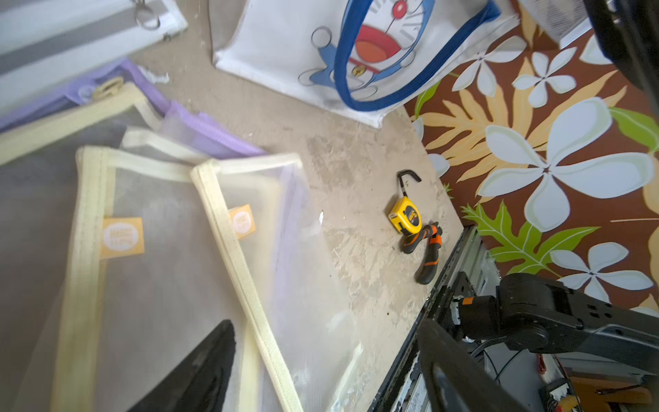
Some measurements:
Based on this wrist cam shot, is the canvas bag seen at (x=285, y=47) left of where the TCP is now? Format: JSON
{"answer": true}
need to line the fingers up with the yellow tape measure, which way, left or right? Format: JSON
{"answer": "right"}
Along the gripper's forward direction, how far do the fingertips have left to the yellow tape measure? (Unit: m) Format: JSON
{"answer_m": 0.26}
